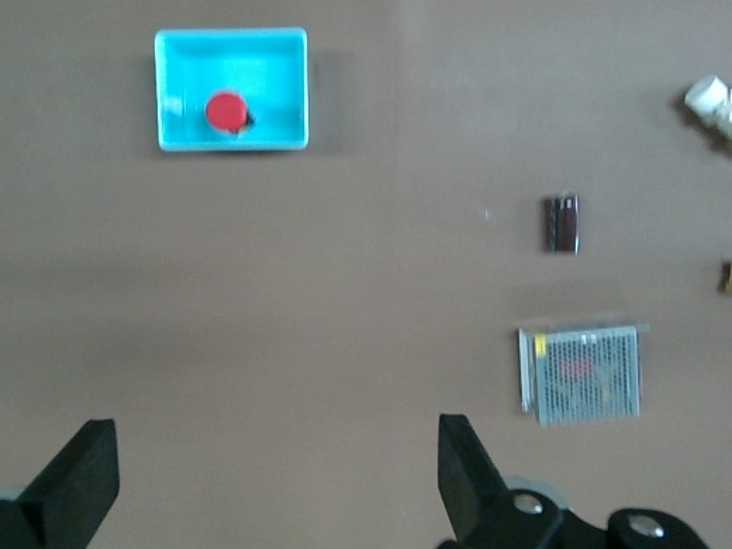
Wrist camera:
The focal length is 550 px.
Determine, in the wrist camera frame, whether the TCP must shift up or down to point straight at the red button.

up

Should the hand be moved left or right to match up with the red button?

left

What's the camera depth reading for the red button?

0.512 m

